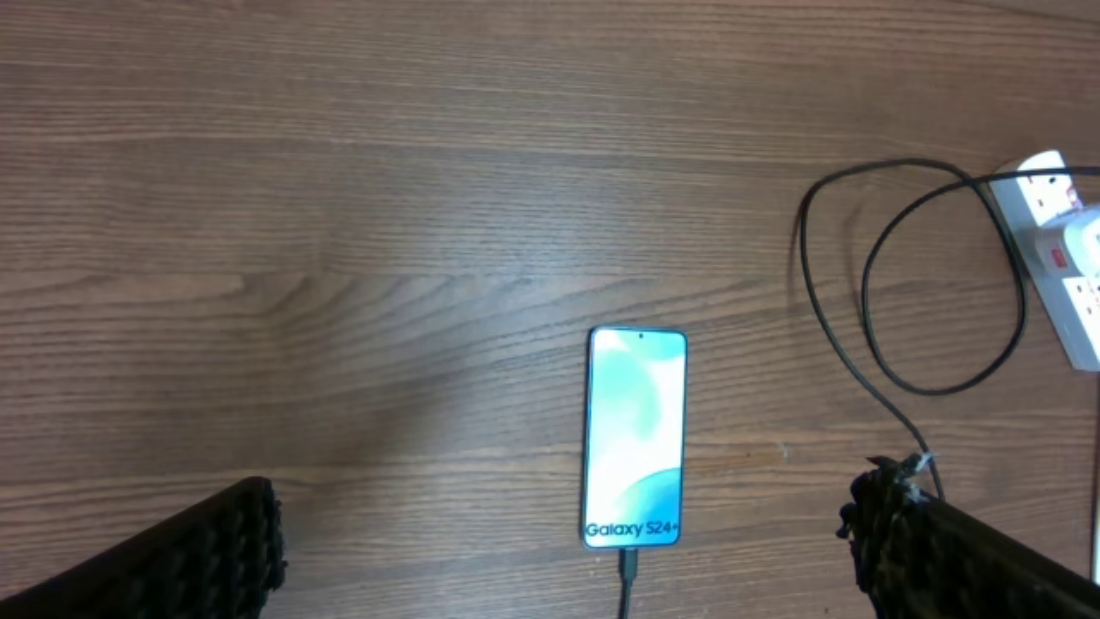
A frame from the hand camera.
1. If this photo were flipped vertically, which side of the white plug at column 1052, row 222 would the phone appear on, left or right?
left
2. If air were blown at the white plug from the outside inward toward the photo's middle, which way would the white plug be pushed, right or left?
left
